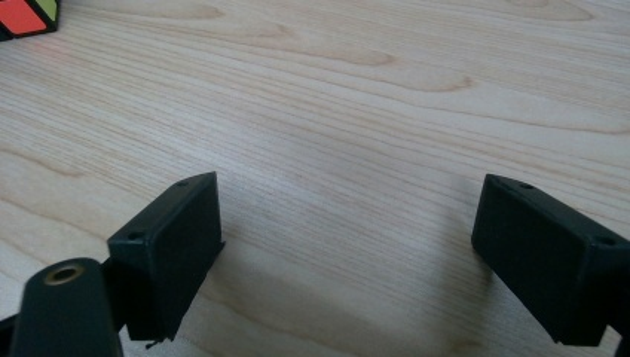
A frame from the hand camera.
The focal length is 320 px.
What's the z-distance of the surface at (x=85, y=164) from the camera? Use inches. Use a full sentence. In this image, the depth of the surface at (x=85, y=164) is roughly 4.5 in.
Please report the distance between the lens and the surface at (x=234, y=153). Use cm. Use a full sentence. Looking through the camera, the surface at (x=234, y=153) is about 11.6 cm away.
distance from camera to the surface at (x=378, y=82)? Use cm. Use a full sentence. Seen from the camera, the surface at (x=378, y=82) lies at a depth of 13.1 cm.
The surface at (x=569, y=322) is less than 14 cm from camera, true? Yes.
